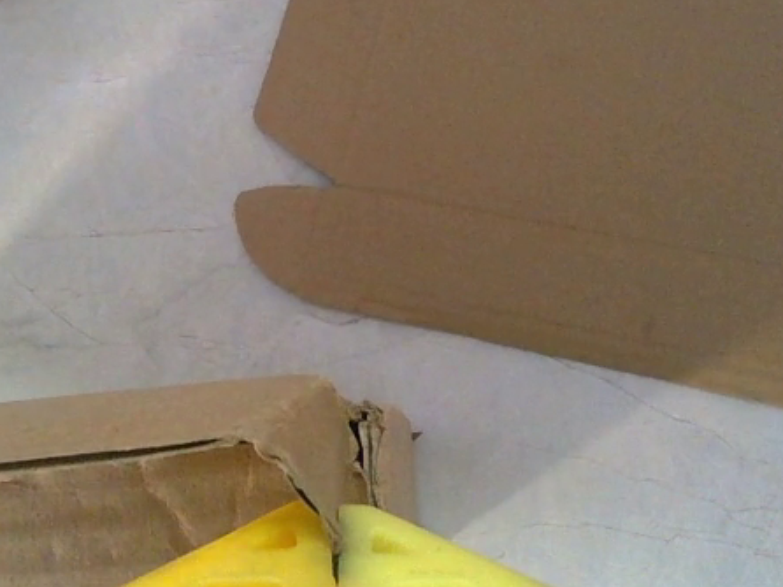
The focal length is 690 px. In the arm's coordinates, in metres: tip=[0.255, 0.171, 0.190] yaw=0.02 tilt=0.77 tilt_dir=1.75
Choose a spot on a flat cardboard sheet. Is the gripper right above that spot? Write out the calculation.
Flat cardboard sheet: at (613, 123)
Where the gripper would land: (408, 511)
Error right in the image: about 0.091 m
Error up in the image: about 0.150 m
Image right, in the arm's axes = (cos(yaw), sin(yaw)) = (cos(0.02), sin(0.02)) = (1.000, 0.020)
Image up, in the arm's axes = (-sin(yaw), cos(yaw)) = (-0.020, 1.000)
Move = error right * image right + error up * image up = 0.091 * (1.000, 0.020) + 0.150 * (-0.020, 1.000) = (0.088, 0.152) m
Goal = tip + move = (0.255, 0.171) + (0.088, 0.152) = (0.343, 0.323) m
Length of the move = sqrt(0.088^2 + 0.152^2) = 0.176 m
Lined up (within 0.02 m)? 0.176 >= 0.02, so no
